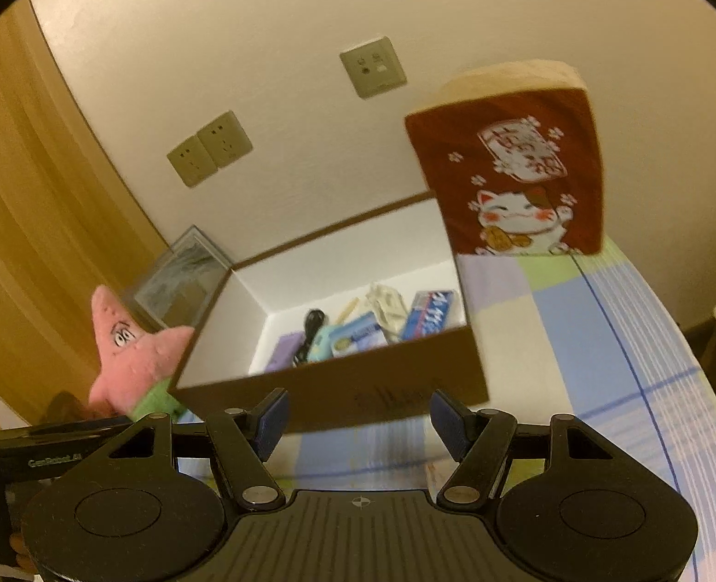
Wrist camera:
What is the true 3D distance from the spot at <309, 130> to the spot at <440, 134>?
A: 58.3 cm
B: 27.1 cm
B
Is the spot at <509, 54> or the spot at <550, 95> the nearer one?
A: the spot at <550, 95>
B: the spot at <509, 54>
A
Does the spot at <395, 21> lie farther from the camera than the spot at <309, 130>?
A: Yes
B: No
B
